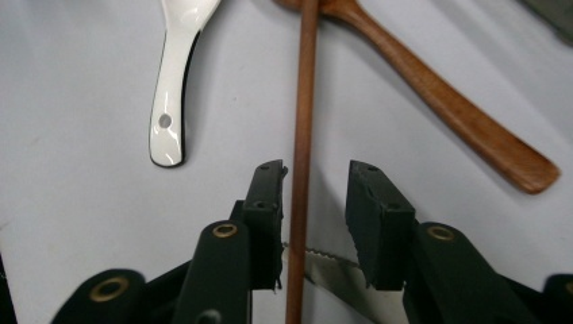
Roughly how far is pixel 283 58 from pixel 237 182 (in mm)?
66

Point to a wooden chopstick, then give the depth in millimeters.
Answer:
(302, 135), 127 millimeters

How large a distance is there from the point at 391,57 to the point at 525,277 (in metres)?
0.101

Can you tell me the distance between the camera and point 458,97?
0.400ft

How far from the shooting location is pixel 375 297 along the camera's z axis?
4.33 inches

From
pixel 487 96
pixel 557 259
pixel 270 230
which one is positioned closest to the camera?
pixel 270 230

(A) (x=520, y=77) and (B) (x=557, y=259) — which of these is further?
(A) (x=520, y=77)

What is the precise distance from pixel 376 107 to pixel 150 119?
0.103 m

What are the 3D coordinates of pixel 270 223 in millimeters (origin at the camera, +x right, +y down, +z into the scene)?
(-4, 15, 70)

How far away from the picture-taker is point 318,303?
0.370 feet

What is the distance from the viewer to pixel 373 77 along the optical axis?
0.448ft

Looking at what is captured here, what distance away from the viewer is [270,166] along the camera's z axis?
0.310 feet

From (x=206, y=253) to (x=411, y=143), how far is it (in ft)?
0.326

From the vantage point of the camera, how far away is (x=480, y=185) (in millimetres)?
117

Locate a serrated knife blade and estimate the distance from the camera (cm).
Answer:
[325, 266], 11.5 cm

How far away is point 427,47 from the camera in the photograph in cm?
13.7

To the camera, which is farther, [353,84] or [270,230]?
[353,84]

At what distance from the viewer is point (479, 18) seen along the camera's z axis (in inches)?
5.45

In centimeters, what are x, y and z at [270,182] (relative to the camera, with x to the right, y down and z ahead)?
(-0.4, 0.6, 8.3)
